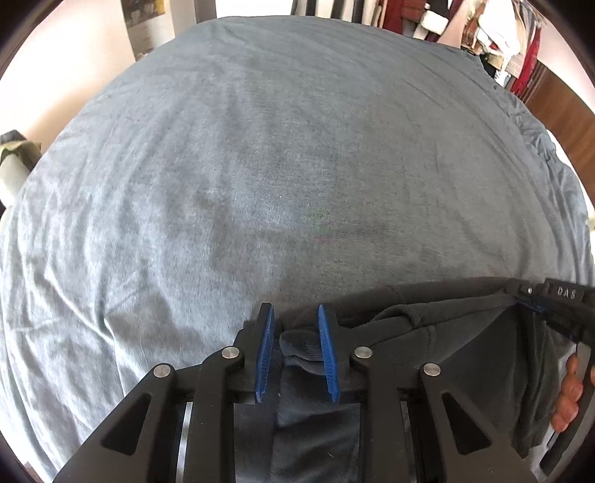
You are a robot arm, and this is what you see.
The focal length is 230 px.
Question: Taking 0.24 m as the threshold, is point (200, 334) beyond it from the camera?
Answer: no

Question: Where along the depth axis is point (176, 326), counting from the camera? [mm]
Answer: 162 mm

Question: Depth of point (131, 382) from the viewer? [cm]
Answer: 13.6 cm

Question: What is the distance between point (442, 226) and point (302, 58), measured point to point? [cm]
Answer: 43.1 cm

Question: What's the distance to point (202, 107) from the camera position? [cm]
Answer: 26.8 cm

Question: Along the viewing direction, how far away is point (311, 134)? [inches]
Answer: 9.6 in

